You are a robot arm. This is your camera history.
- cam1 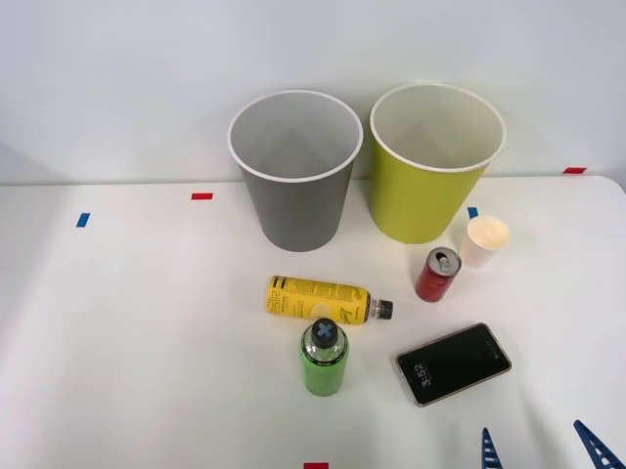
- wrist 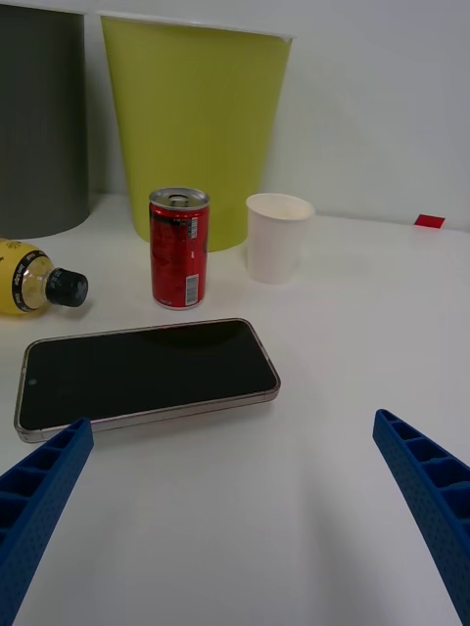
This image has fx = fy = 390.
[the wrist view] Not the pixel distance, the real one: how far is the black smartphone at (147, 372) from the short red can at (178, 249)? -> Approx. 122 millimetres
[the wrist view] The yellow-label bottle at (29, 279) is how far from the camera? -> Approx. 319 millimetres
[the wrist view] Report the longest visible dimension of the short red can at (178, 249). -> Approx. 111 millimetres
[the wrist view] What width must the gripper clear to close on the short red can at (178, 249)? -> Approx. 51 millimetres
